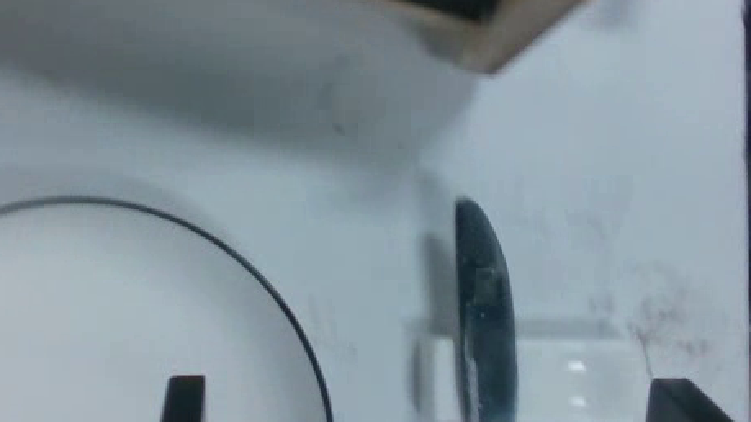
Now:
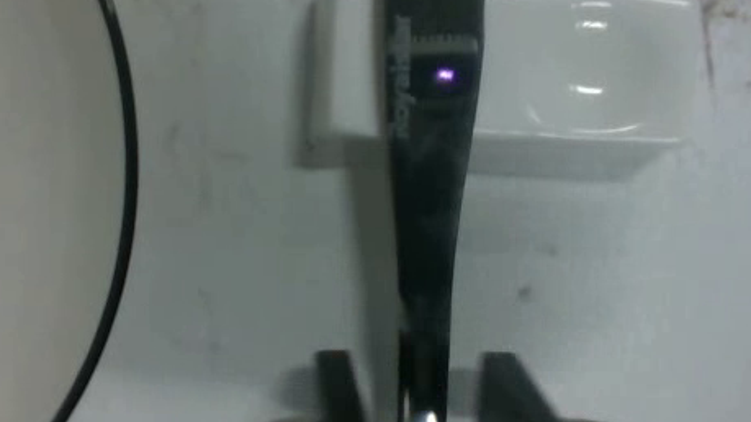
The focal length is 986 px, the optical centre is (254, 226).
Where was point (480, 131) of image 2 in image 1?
[520, 420]
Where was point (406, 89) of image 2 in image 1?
[476, 399]
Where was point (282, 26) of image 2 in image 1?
[401, 357]
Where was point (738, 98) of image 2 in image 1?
hidden
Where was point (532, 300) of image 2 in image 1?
out of view
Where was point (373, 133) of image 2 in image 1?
out of view
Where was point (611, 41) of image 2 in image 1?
[588, 369]
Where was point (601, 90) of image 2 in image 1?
[585, 396]
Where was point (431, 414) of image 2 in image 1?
out of view
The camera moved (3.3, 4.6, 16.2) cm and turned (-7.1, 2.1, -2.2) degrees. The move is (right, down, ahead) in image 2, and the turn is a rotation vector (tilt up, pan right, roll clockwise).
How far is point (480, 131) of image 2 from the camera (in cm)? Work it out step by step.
Same point in image 1: (520, 420)
Lens distortion: small
Without the rotation = (520, 420) rotated by (7.1, -2.1, 2.2) degrees = (472, 303)
Disparity in y = 303 - 131 = 172 px
Pixels from centre = 303 - 226 = 77 px
Depth = (focal length * move down - pixels from centre * move ahead) / disparity = (986 * 4.6 - 77 * 16.2) / 172 = (4535.6 - 1247.4) / 172 = 3288.2 / 172 = 19.1 cm
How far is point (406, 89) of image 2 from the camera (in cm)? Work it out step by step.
Same point in image 1: (476, 399)
Lens distortion: small
Without the rotation = (476, 399) rotated by (7.1, -2.1, 2.2) degrees = (431, 282)
Disparity in y = 282 - 89 = 193 px
Pixels from centre = 282 - 226 = 56 px
Depth = (focal length * move down - pixels from centre * move ahead) / disparity = (986 * 4.6 - 56 * 16.2) / 193 = (4535.6 - 907.2) / 193 = 3628.4 / 193 = 18.8 cm
